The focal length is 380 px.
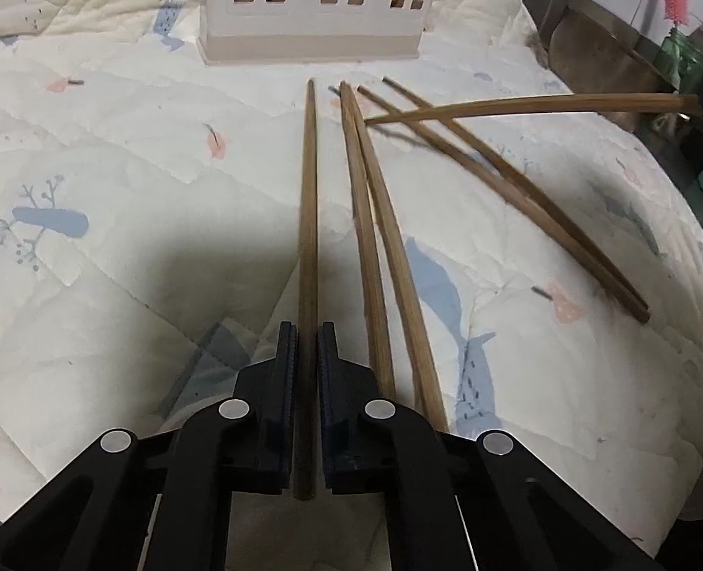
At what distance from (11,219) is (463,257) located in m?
0.219

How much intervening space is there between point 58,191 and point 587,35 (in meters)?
0.494

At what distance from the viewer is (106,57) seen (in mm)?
207

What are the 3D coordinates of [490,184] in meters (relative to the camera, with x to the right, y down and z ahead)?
(0.083, -0.057, 0.210)

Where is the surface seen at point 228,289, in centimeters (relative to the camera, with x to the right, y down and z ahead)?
(-4.7, 0.2, 14.1)

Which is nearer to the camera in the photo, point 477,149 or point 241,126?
point 241,126

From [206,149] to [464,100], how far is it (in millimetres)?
203

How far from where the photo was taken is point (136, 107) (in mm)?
185

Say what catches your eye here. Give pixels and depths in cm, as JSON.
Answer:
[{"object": "quilted mat", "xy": [56, 184], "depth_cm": 14.3}, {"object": "chopstick", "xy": [308, 209], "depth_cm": 16.6}]

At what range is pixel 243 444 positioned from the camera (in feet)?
0.237

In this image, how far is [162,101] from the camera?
192 mm

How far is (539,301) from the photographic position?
17.1cm

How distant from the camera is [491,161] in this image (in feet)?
0.733

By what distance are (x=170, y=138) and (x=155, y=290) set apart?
0.095 m

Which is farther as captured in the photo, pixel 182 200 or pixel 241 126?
pixel 241 126

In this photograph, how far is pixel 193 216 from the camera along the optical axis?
15.5cm

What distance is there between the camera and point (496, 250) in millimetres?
184

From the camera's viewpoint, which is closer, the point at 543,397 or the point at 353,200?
the point at 543,397
